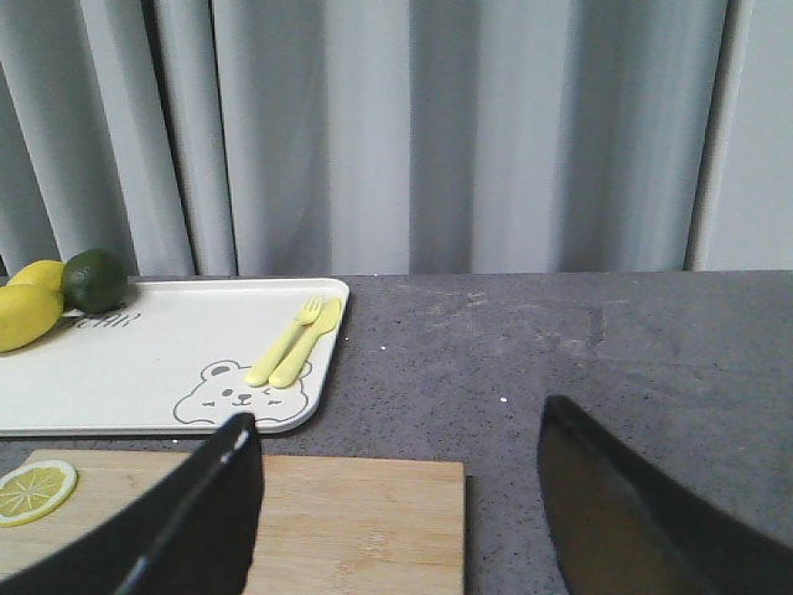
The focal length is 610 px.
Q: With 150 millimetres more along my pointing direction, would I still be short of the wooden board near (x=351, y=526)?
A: Yes
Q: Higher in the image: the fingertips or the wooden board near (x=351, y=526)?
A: The fingertips
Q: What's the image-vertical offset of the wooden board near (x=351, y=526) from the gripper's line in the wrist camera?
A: 205 millimetres down
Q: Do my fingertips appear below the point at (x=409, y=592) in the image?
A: No
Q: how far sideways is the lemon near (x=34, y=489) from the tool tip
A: 250 millimetres left
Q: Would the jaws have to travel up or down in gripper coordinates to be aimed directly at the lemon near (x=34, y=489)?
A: Down
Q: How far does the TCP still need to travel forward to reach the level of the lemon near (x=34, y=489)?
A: Approximately 245 millimetres
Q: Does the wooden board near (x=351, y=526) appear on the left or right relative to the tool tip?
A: Left
